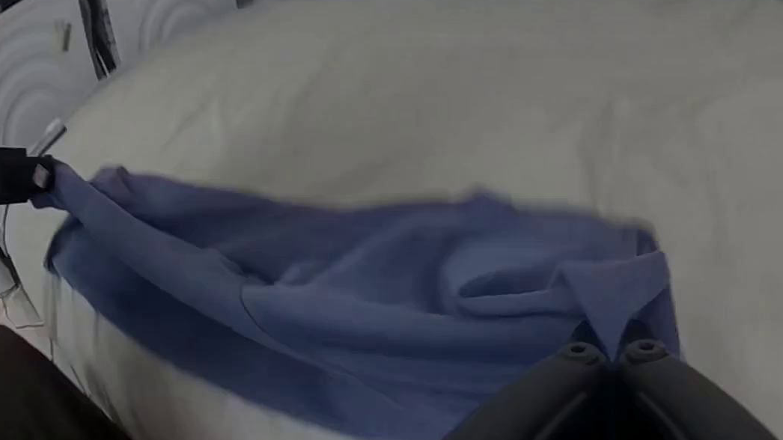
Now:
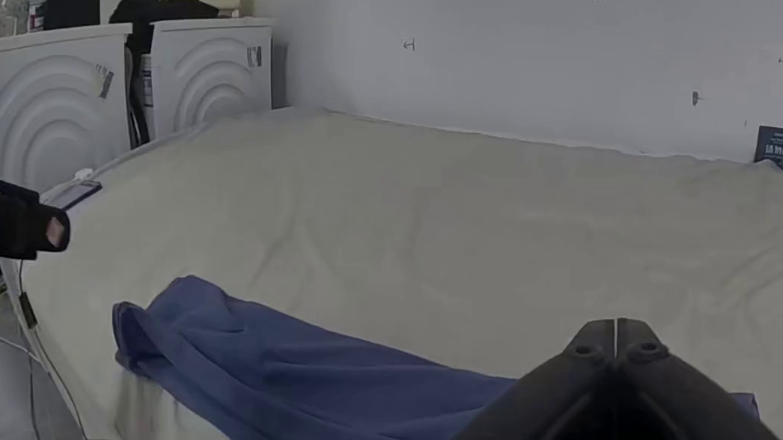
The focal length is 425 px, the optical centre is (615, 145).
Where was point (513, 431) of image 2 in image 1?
on the gripper
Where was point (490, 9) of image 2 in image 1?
out of view
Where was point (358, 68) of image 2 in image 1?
out of view
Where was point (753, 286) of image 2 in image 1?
[709, 97]
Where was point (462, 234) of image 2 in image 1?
[373, 70]
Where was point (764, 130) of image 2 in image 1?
out of view
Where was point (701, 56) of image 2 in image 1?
out of view
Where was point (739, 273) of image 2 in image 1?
[693, 83]
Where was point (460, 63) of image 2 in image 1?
out of view
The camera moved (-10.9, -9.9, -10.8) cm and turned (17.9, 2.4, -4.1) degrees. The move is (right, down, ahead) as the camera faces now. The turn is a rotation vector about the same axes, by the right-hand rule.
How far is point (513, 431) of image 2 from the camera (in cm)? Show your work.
Match in image 1: it moves with the camera, so can't triangulate
Estimated depth ≈ 6.4 cm
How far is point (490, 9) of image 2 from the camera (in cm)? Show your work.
Match in image 1: out of view, so can't triangulate
Estimated depth ≈ 130.4 cm
